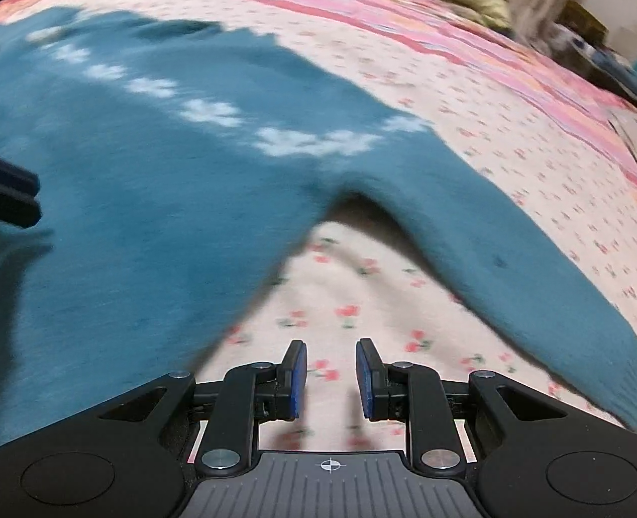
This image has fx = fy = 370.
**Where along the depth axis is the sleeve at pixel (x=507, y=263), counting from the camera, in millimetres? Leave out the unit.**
248

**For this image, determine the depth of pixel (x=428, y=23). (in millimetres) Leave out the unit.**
679

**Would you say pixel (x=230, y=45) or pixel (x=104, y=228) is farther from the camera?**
pixel (x=230, y=45)

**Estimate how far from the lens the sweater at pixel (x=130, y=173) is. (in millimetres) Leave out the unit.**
224

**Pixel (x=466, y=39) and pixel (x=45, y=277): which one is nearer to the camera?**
pixel (x=45, y=277)

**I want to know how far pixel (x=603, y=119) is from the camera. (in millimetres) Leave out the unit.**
662

